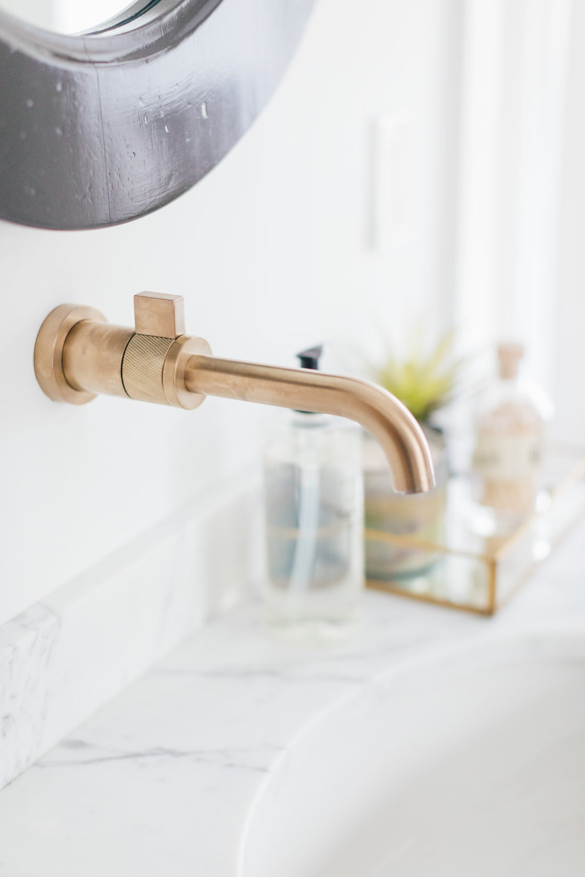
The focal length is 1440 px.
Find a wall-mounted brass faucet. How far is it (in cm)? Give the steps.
Pixel: (199, 376)
Endpoints: (41, 330), (424, 436)
Size in pixels = √((424 - 41)² + (436 - 330)²) = 397 px
True size ≈ 20.2 cm
Depth = focal length · true size / size in pixels = 1440 · 20.2 / 397 = 73.3 cm
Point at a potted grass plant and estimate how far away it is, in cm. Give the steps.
Pixel: (382, 500)
Endpoints: (394, 579), (420, 333)
Size in pixels = √((420 - 394)² + (579 - 333)²) = 247 px
True size ≈ 17.1 cm
Depth = focal length · true size / size in pixels = 1440 · 17.1 / 247 = 99.7 cm
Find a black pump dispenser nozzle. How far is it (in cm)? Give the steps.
Pixel: (309, 362)
Endpoints: (300, 413), (315, 345)
Size in pixels = √((315 - 300)² + (413 - 345)²) = 70 px
True size ≈ 4.1 cm
Depth = focal length · true size / size in pixels = 1440 · 4.1 / 70 = 84.3 cm
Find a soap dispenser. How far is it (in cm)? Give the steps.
Pixel: (314, 519)
Endpoints: (311, 348), (314, 632)
Size in pixels = √((314 - 311)² + (632 - 348)²) = 284 px
True size ≈ 17.9 cm
Depth = focal length · true size / size in pixels = 1440 · 17.9 / 284 = 90.8 cm
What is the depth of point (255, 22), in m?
0.831
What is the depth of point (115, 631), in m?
0.842
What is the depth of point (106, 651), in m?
0.838
